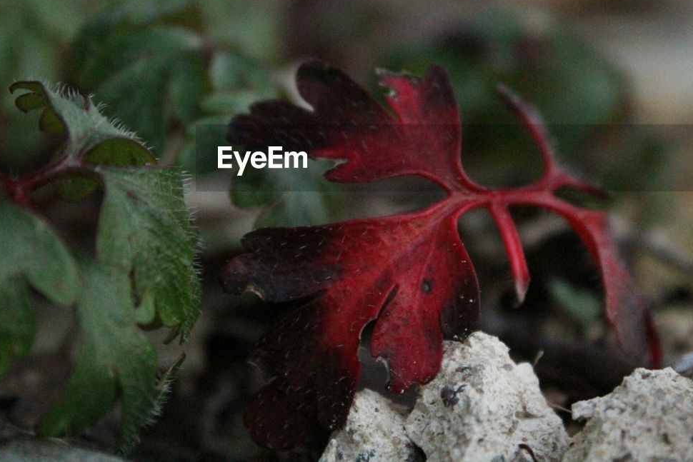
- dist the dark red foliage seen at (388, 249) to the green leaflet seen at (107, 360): 3.3 cm
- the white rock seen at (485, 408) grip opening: 1.6 cm
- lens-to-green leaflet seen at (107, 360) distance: 12.7 cm
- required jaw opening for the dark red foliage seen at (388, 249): 4.5 cm
